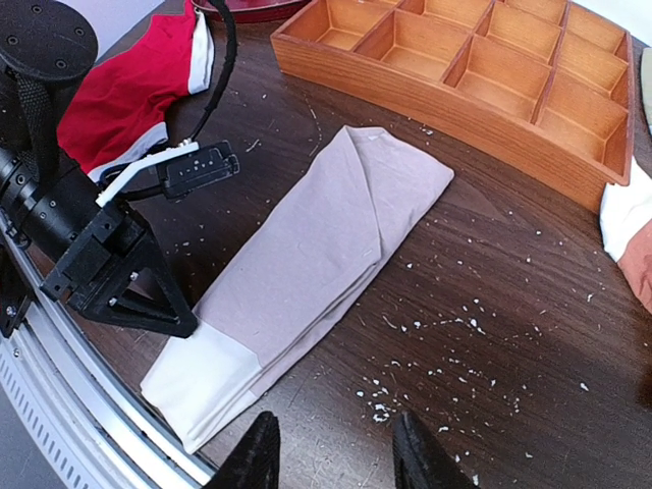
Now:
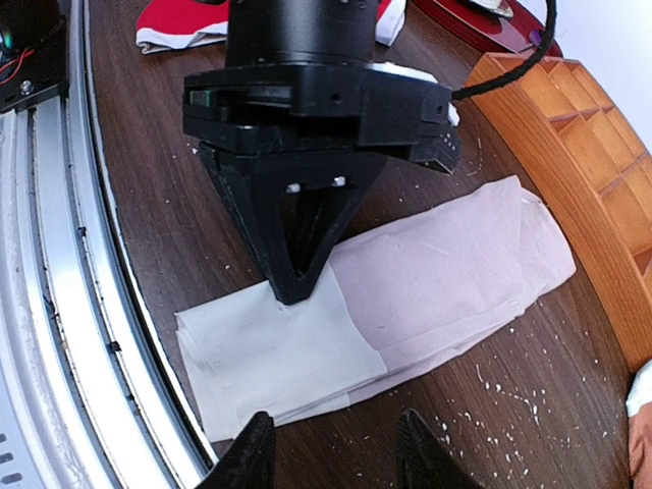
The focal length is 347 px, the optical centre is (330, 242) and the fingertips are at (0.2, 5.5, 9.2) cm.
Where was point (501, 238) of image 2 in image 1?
[343, 197]
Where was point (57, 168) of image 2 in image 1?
[58, 348]
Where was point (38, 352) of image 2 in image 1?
[109, 461]
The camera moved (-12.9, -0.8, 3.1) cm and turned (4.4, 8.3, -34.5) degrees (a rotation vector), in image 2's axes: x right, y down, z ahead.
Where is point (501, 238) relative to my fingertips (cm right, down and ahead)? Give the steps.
Match in image 1: (343, 197)
Lens distortion: too large to triangulate
Estimated depth ~ 22.7 cm
Right of the camera ~ 12.2 cm
Down from the camera ~ -0.2 cm
Offset = (right, down, depth) - fingertips = (12.2, -0.2, 22.7) - (0.2, 5.5, 9.2) = (12.0, -5.7, 13.5) cm
Would closing now pinch that exact spot? no
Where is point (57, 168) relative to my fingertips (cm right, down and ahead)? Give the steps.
Match in image 1: (58, 348)
Lens distortion: too large to triangulate
Estimated depth ~ 17.7 cm
Right of the camera ~ -18.2 cm
Down from the camera ~ -4.9 cm
Offset = (right, down, depth) - fingertips = (-18.2, -4.9, 17.7) - (0.2, 5.5, 9.2) = (-18.4, -10.4, 8.5) cm
Would closing now pinch that exact spot? no
